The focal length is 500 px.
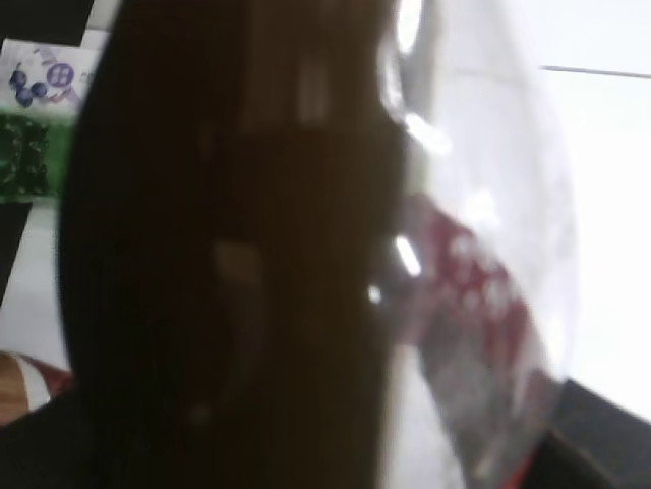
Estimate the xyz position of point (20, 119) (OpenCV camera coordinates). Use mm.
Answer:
(-215, -74, 353)

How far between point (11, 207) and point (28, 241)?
0.030 metres

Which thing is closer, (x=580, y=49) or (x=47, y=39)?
(x=47, y=39)

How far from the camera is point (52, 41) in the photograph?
40.4 cm

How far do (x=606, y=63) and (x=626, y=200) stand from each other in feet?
0.508

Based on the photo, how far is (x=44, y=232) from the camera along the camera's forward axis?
1.360 ft

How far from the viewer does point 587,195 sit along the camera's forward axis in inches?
20.24

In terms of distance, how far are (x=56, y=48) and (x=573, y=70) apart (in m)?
0.502

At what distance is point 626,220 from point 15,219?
557 mm

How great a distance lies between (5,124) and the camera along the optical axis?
1.135 ft

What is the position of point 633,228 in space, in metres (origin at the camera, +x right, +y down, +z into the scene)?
(0.302, 0.003, 0.499)

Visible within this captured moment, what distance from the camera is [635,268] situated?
48.3 cm

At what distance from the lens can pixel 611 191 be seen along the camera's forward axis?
517mm

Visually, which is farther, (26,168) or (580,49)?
(580,49)

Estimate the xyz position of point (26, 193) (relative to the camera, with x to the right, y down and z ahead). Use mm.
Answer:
(-205, -22, 343)

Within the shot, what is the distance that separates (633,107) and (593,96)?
4.1 centimetres

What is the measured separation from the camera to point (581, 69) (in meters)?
0.546

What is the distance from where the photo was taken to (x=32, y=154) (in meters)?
0.342

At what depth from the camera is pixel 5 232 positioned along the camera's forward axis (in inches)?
15.44

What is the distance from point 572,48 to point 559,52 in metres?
0.016
